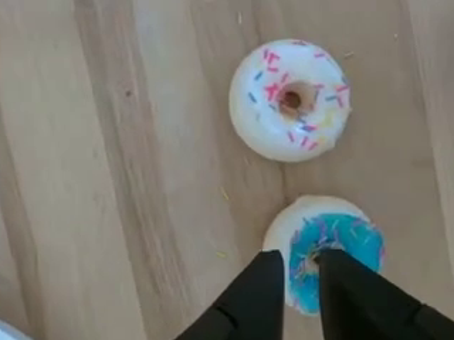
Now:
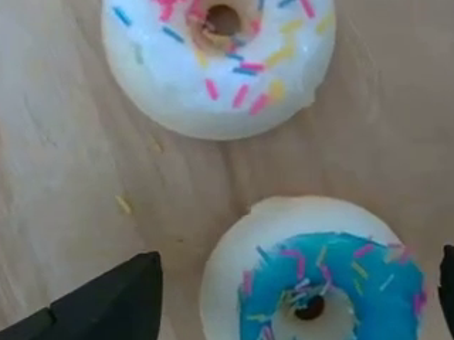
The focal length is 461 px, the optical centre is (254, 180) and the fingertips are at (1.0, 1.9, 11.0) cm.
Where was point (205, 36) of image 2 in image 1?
[284, 107]
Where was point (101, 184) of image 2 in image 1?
[213, 181]
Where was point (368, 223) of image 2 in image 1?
[356, 211]
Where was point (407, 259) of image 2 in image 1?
[376, 230]
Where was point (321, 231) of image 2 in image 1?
[335, 213]
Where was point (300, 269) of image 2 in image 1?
[323, 232]
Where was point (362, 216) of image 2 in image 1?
[353, 208]
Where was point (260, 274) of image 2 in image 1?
[302, 232]
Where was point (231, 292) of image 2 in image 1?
[286, 241]
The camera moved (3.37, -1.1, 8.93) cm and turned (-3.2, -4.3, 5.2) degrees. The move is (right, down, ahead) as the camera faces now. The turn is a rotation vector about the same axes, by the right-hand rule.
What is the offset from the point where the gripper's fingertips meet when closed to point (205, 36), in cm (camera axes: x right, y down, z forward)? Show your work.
Same point in image 1: (284, 107)
Lens distortion: small
Without the rotation = (284, 107) rotated by (3.2, 4.3, -5.2) degrees = (311, 76)
Shift in x = 311 - 205 = 106 px
Pixels from centre = 311 - 254 = 57 px
Depth = (focal length × move right - pixels from centre × move ahead) / shift = (461 × 3.37 - 57 × 8.93) / 106 = (1553.57 - 509.01) / 106 = 1044.56 / 106 = 9.9 cm
Right of the camera = (x - centre x) × depth / focal length = (205 - 254) × 9.9 / 461 = -1.1 cm
Down from the camera = (y - centre y) × depth / focal length = (36 - 180) × 9.9 / 461 = -3.1 cm
From the fingertips = (right, down, depth) - fingertips = (-1.1, -3.1, 9.9) - (1.0, 1.9, 11.0) = (-2.1, -5.0, -1.1) cm
Is that point where the fingertips would close? no
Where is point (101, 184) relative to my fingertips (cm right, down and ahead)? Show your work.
Same point in image 1: (213, 181)
Lens distortion: small
Without the rotation = (213, 181) rotated by (3.2, 4.3, -5.2) degrees = (247, 157)
Shift in x = 247 - 101 = 146 px
Pixels from centre = 247 - 254 = -7 px
Depth = (focal length × move right - pixels from centre × move ahead) / shift = (461 × 3.37 - (-7) × 8.93) / 146 = (1553.57 - (-62.51)) / 146 = 1616.08 / 146 = 11.1 cm
Right of the camera = (x - centre x) × depth / focal length = (101 - 254) × 11.1 / 461 = -3.7 cm
Down from the camera = (y - centre y) × depth / focal length = (184 - 180) × 11.1 / 461 = 0.1 cm
From the fingertips = (right, down, depth) - fingertips = (-3.7, 0.1, 11.1) - (1.0, 1.9, 11.0) = (-4.7, -1.8, 0.1) cm
Is that point where the fingertips would close? maybe
